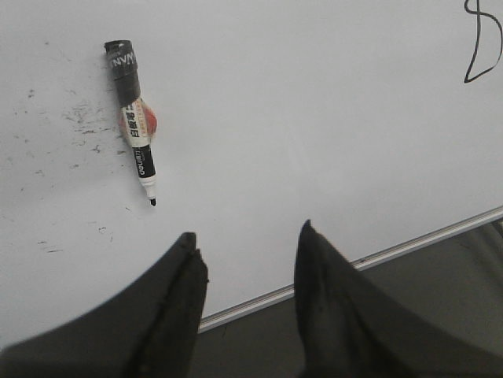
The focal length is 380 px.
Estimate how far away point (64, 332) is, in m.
0.068
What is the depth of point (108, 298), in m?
0.397
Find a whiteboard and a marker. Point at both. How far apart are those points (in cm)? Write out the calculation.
Whiteboard: at (331, 113), depth ≈ 38.7 cm
Marker: at (121, 57), depth ≈ 29.0 cm
Offset across the image ≈ 17.9 cm
Depth offset = 38.7 - 29.0 = 9.7 cm
Straight-line distance = √(offset across the image² + depth offset²) = √(17.9² + 9.7²) = 20.4 cm
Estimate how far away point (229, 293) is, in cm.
43.8
